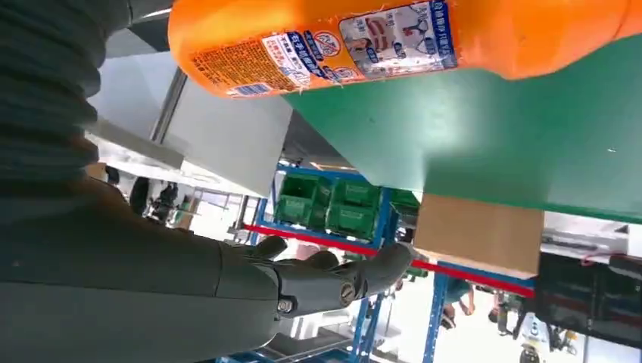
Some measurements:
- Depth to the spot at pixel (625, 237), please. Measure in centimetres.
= 62.3
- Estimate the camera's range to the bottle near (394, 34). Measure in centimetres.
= 15.5
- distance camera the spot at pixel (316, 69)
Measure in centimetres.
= 19.1
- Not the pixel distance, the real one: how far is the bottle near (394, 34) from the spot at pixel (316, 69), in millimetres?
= 52
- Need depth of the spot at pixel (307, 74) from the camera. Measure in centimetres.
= 19.8
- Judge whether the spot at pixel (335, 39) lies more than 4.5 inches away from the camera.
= Yes
